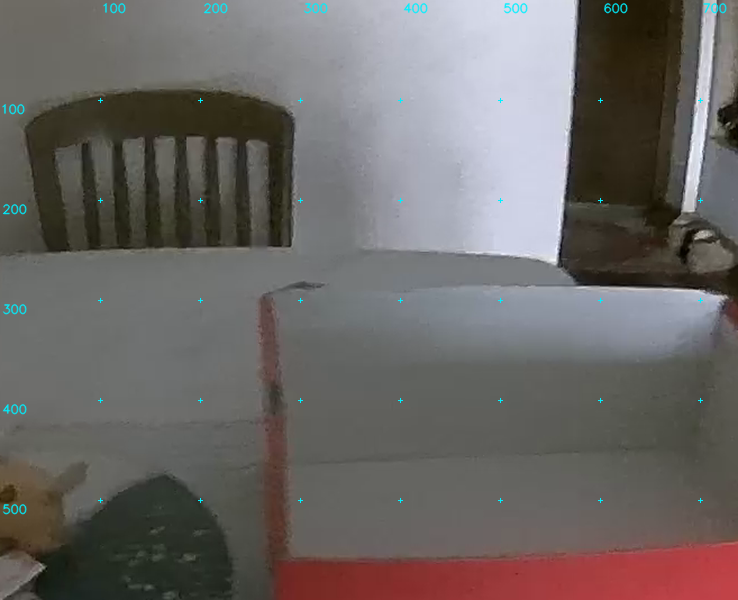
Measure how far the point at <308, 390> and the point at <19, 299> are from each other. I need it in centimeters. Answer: 34.4
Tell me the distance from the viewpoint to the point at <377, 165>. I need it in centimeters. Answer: 146.8
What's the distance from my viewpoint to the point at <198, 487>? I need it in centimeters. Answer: 45.9
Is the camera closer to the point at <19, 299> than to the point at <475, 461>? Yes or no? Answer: no
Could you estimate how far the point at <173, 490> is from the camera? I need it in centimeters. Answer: 45.7
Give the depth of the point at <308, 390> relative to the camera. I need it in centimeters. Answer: 46.1
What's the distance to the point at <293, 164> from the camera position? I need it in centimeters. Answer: 144.7
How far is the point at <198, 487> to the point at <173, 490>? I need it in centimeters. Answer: 1.4
